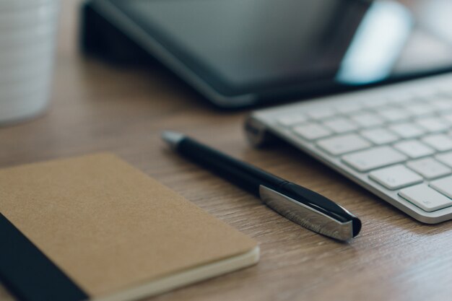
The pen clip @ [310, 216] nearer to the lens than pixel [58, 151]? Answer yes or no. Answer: yes
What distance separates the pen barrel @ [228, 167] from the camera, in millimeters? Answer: 499 millimeters
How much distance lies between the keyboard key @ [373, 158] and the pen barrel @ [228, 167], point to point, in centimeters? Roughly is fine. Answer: 8 centimeters
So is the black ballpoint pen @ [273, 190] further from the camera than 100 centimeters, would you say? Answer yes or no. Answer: no
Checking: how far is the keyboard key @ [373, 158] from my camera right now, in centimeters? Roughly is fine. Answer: 50 centimeters
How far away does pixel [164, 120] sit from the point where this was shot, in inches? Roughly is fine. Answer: 24 inches
